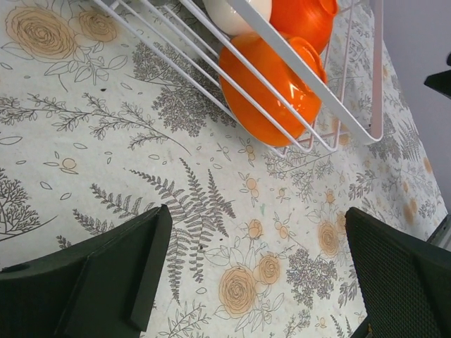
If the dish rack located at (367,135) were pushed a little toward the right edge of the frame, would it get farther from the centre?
Yes
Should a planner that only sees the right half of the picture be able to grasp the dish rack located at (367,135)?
Yes
